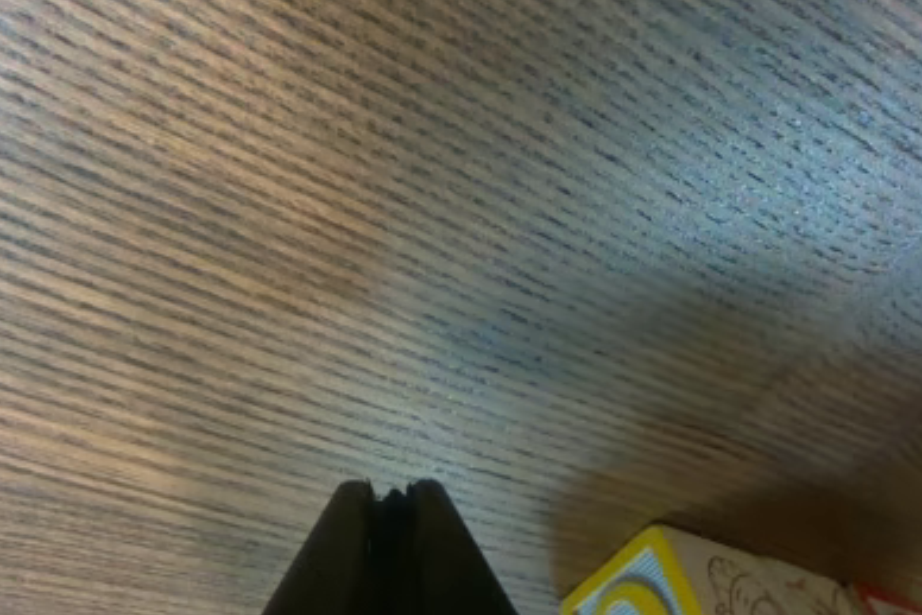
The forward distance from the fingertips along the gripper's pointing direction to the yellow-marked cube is 18 mm.
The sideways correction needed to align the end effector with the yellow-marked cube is 49 mm right.
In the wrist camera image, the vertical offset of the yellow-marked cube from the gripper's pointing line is 37 mm down.
